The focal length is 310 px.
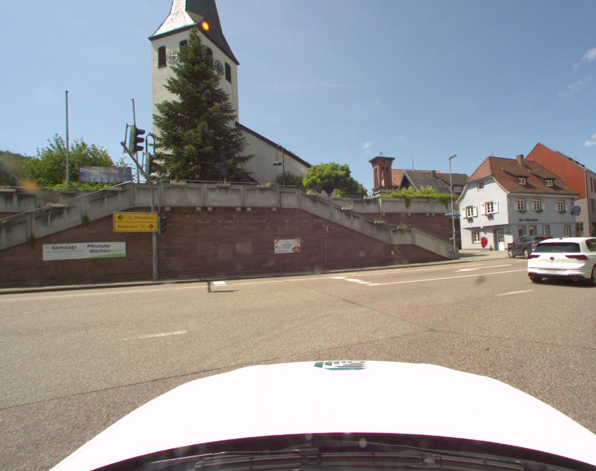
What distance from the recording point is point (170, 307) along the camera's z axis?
8.29 meters

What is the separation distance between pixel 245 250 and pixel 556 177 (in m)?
33.9

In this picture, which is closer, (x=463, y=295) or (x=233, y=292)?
(x=463, y=295)

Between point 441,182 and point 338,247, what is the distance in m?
30.6

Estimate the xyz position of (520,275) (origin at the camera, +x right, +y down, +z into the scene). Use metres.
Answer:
(8.72, 1.52, 11.29)

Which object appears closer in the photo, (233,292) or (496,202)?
(233,292)

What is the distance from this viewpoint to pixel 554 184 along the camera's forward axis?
3126 cm

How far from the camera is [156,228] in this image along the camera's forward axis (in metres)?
18.0

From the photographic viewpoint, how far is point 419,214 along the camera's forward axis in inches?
1044

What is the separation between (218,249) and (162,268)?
309 centimetres

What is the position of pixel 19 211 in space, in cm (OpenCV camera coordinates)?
(-1513, -126, 1940)

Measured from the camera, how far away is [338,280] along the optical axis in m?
12.6

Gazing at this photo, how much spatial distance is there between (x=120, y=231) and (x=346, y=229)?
43.4ft

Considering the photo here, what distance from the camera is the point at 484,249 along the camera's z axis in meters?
31.3

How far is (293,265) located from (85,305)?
12388mm

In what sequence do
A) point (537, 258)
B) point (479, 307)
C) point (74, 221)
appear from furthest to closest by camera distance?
point (74, 221) → point (537, 258) → point (479, 307)

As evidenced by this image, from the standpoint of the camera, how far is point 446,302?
7131mm

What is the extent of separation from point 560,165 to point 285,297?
4680 cm

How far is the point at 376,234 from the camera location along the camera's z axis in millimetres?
22060

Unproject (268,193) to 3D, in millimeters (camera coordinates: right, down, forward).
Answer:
(-1685, -2512, 19746)

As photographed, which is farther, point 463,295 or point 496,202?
point 496,202

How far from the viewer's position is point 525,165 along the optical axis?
32.9 m

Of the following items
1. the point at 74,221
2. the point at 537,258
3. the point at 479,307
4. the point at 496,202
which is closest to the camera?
the point at 479,307
